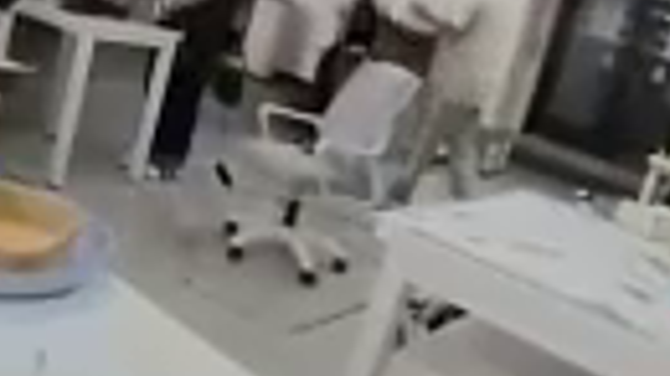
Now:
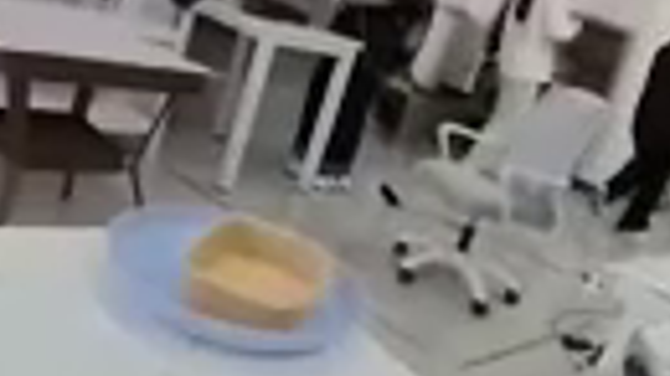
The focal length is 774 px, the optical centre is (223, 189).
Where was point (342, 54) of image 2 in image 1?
[163, 45]
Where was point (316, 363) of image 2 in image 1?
[57, 303]
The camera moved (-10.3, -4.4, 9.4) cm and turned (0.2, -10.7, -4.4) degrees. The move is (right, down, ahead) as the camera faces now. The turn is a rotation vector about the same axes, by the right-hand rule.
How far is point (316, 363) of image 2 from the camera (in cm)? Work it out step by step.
In image 1: (57, 303)
Lens distortion: small
Without the rotation = (57, 303) rotated by (-0.2, 10.7, 4.4) degrees = (196, 296)
Disparity in x = 196 − 316 = -120 px
Pixels from centre = 196 − 223 = -27 px
Depth = (focal length × move right − pixels from centre × move ahead) / disparity = (774 × (-10.3) − (-27) × 9.4) / (-120) = (-7972.2 − (-253.8)) / (-120) = -7718.4 / (-120) = 64.3 cm
